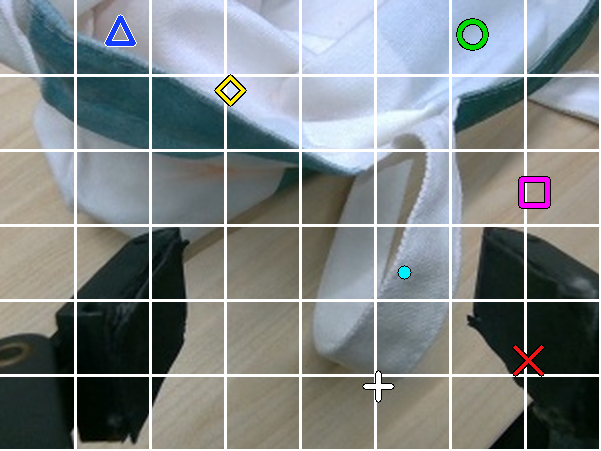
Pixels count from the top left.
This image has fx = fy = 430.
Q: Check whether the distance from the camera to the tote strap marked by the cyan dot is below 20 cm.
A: Yes
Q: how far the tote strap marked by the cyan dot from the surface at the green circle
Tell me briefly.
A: Just about 11.3 cm.
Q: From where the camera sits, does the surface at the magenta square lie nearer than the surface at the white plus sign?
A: No
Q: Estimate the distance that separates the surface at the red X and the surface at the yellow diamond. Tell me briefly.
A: Approximately 12.5 cm.
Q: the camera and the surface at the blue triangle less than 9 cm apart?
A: No
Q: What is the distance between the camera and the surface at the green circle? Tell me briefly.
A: Depth: 17.3 cm.
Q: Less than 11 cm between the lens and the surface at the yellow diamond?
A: No
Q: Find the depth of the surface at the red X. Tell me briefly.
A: That's 8.2 cm.
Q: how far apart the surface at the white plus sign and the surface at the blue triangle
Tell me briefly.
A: 15.8 cm or so.
